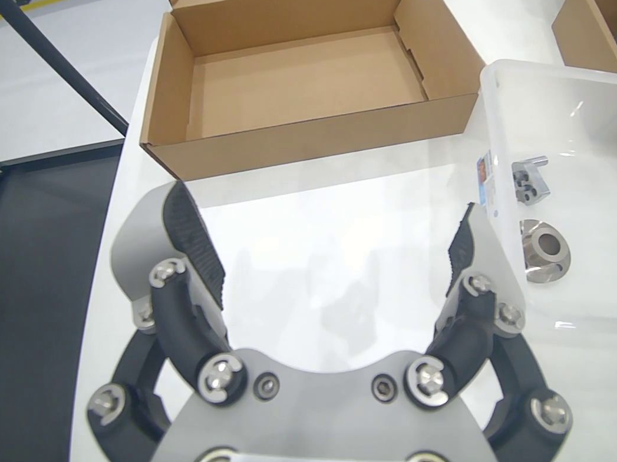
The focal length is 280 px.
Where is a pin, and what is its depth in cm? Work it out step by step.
Location: (530, 180)
Endpoints: (528, 160), (535, 204)
Size in pixels = √((535 − 528)² + (204 − 160)²) = 45 px
Physical size ≈ 4.2 cm
Depth = focal length × physical size ÷ size in pixels = 280 × 4.2 ÷ 45 = 26.1 cm
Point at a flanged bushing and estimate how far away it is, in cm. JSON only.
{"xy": [546, 249], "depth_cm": 23.8}
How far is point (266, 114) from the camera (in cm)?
33.4
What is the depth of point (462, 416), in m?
0.055
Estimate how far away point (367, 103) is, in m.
0.332
